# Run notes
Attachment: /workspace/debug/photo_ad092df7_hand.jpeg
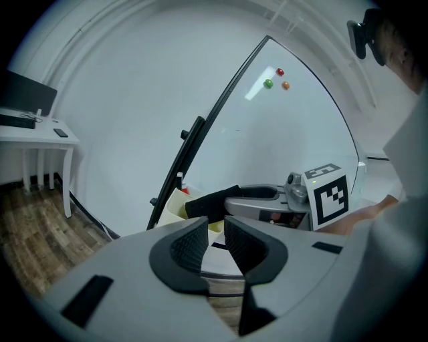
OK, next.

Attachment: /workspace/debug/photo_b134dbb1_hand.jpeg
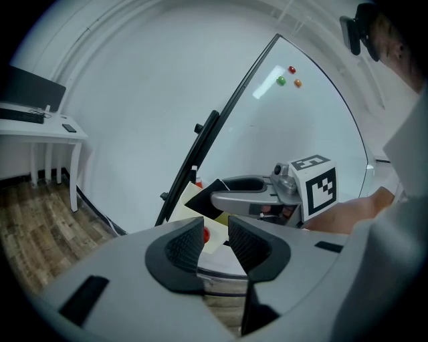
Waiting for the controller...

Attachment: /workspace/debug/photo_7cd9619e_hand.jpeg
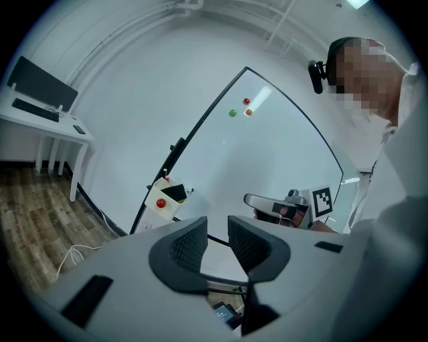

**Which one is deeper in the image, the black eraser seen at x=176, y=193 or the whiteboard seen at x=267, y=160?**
whiteboard

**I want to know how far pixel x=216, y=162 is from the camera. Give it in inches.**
16.6

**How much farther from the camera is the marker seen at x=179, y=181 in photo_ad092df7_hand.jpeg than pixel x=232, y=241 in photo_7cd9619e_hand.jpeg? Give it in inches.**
4.2

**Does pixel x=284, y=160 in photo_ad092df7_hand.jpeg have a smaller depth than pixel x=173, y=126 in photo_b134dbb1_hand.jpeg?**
nope

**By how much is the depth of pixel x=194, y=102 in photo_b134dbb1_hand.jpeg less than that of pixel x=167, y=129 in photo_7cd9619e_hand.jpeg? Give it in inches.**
6.7

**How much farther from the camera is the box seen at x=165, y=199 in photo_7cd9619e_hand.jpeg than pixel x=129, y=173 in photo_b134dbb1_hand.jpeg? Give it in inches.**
2.1

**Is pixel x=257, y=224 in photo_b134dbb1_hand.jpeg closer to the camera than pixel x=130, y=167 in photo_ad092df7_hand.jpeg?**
yep

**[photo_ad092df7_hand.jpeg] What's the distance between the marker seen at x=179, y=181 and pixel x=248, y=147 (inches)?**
7.8

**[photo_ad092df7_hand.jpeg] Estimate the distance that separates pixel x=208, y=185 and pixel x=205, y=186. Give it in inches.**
0.3

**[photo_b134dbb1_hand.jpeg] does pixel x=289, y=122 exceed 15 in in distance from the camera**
nope

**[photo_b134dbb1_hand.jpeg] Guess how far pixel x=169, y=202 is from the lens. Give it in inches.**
10.0

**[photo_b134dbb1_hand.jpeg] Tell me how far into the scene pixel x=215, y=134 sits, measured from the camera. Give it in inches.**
9.6

